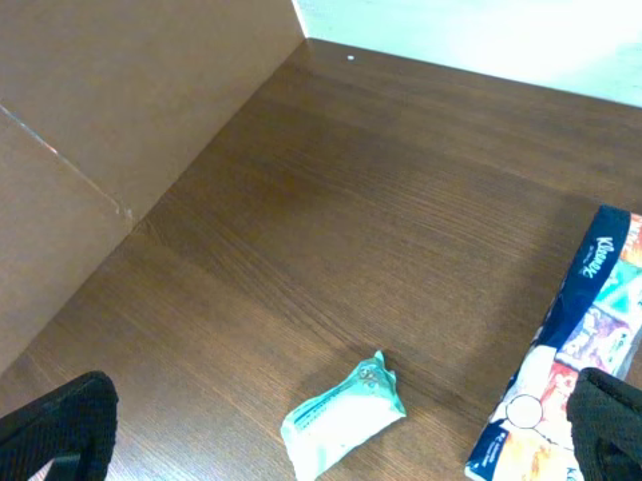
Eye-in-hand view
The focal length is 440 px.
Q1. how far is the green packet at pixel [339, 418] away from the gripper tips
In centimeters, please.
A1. I estimate 30.1 cm.

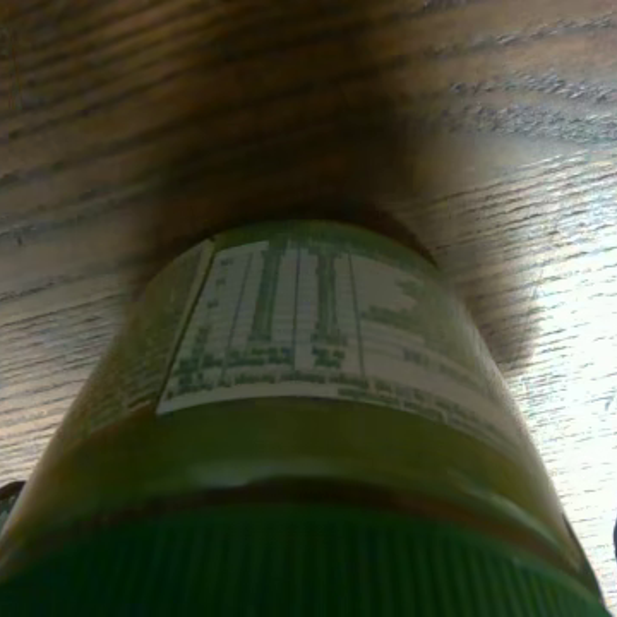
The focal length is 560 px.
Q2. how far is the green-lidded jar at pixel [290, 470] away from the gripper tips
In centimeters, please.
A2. I estimate 5.0 cm.

